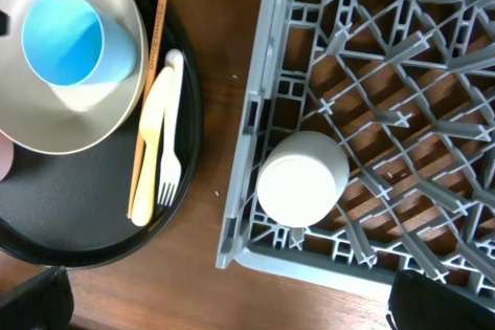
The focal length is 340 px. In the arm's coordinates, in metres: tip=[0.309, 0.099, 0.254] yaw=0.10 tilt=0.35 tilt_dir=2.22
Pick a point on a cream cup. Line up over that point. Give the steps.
Cream cup: at (302, 179)
Going straight down, the gripper lands at: (272, 182)
Offset right in the image ~ 0.021 m
Offset up in the image ~ 0.003 m
Image right, in the arm's axes = (cos(yaw), sin(yaw)) = (cos(0.10), sin(0.10)) = (0.995, 0.100)
Image up, in the arm's axes = (-sin(yaw), cos(yaw)) = (-0.100, 0.995)
Move = offset right * image right + offset up * image up = 0.021 * (0.995, 0.100) + 0.003 * (-0.100, 0.995) = (0.021, 0.005) m
New position = tip + move = (0.309, 0.099) + (0.021, 0.005) = (0.330, 0.104) m
Length of the move = sqrt(0.021**2 + 0.005**2) = 0.022 m
Lined up to begin with (within 0.02 m)? 0.022 >= 0.02, so no
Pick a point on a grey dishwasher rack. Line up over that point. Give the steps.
Grey dishwasher rack: at (339, 267)
Going straight down, the gripper lands at: (272, 182)
Offset right in the image ~ 0.061 m
Offset up in the image ~ -0.100 m
Image right, in the arm's axes = (cos(yaw), sin(yaw)) = (cos(0.10), sin(0.10)) = (0.995, 0.100)
Image up, in the arm's axes = (-sin(yaw), cos(yaw)) = (-0.100, 0.995)
Move = offset right * image right + offset up * image up = 0.061 * (0.995, 0.100) + (-0.100) * (-0.100, 0.995) = (0.071, -0.093) m
New position = tip + move = (0.309, 0.099) + (0.071, -0.093) = (0.380, 0.006) m
Length of the move = sqrt(0.071**2 + (-0.093)**2) = 0.117 m
Lined up to begin with (within 0.02 m)? 0.117 >= 0.02, so no
